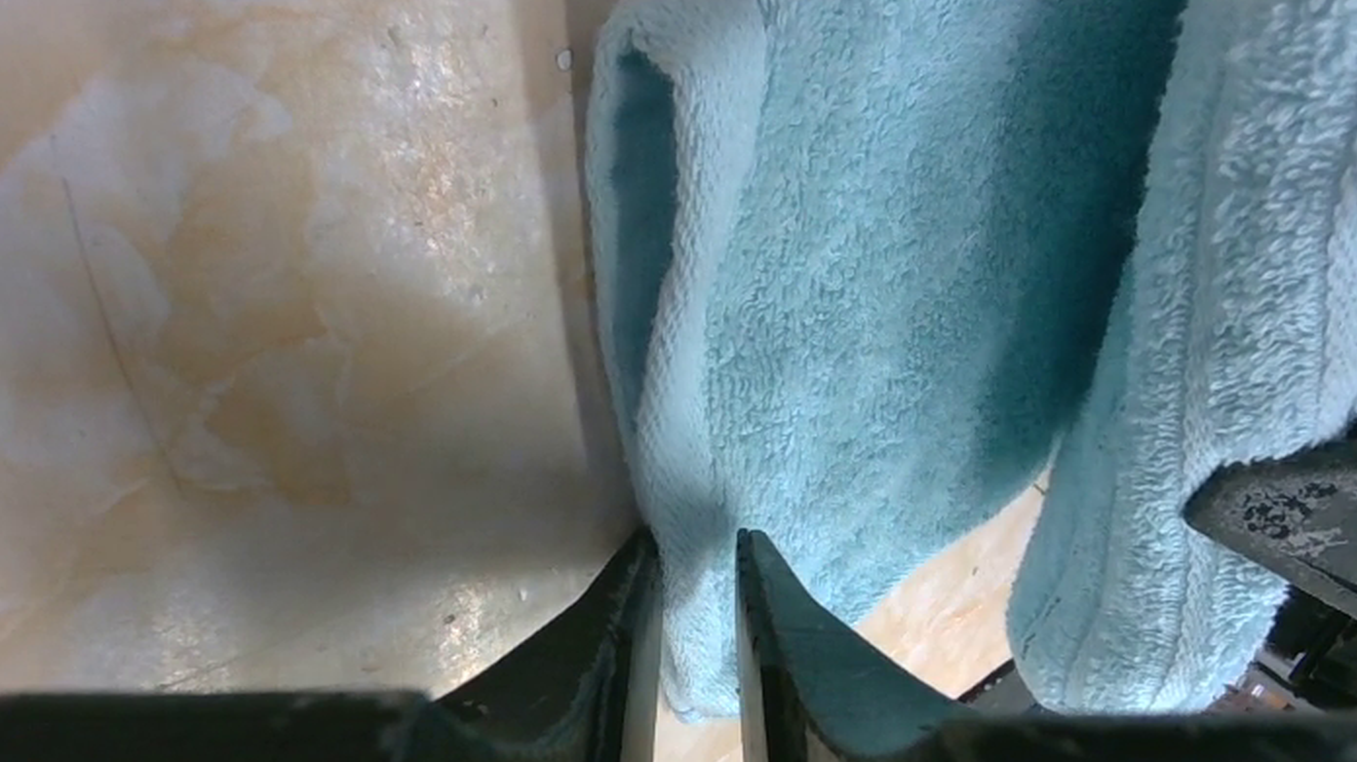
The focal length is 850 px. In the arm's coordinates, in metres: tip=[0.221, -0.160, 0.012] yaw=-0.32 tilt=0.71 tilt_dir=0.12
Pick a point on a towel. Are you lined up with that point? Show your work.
Towel: pixel (1322, 228)
Spot straight below the gripper: (696, 551)
Offset right in the picture ≈ 0.055 m
Offset up in the picture ≈ 0.063 m
Picture right, in the arm's axes = (cos(yaw), sin(yaw)) = (cos(-0.32), sin(-0.32)) = (0.949, -0.315)
Picture up, in the arm's axes = (-sin(yaw), cos(yaw)) = (0.315, 0.949)
Move = offset right × picture right + offset up × picture up = 0.055 × (0.949, -0.315) + 0.063 × (0.315, 0.949) = (0.072, 0.042) m
Target = tip + move = (0.221, -0.160) + (0.072, 0.042) = (0.293, -0.118) m
Length of the move = √(0.072² + 0.042²) = 0.083 m
Lined up (within 0.02 m)? 0.083 ≥ 0.02, so no
